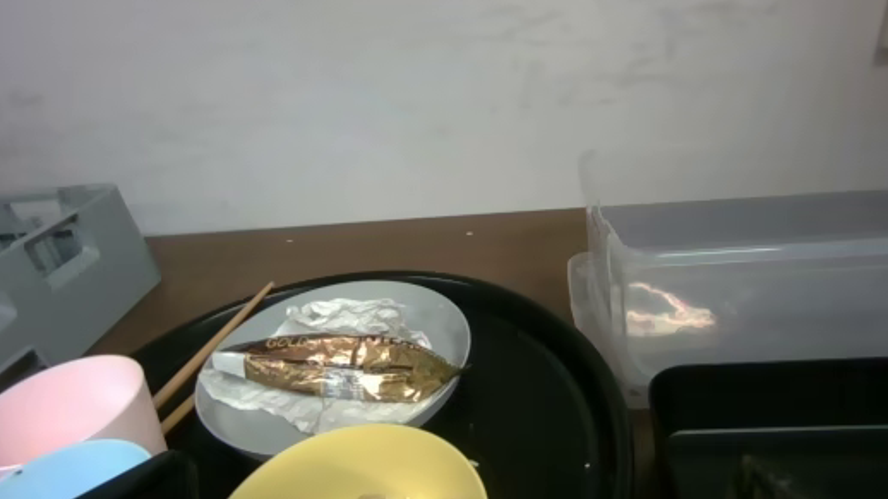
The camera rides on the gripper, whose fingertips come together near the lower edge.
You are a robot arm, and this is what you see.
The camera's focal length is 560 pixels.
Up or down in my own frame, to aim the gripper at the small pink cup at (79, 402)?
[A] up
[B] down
[B] down
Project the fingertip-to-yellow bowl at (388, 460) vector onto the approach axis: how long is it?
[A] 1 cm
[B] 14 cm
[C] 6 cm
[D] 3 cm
[B] 14 cm
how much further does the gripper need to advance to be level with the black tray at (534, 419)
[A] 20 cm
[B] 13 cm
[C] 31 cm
[A] 20 cm
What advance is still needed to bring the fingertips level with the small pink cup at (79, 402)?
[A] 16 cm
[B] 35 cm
[A] 16 cm
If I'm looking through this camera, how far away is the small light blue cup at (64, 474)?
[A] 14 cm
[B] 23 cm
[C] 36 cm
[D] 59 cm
[B] 23 cm
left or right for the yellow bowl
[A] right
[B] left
[B] left
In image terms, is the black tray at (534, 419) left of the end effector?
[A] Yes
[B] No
[B] No
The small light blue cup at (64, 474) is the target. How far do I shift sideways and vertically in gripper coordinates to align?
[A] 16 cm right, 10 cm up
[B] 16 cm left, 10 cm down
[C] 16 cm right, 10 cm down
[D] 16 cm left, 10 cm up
[B] 16 cm left, 10 cm down
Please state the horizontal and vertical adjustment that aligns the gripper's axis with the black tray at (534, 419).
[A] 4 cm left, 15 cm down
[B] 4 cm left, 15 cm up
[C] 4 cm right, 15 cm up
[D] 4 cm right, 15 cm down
[D] 4 cm right, 15 cm down
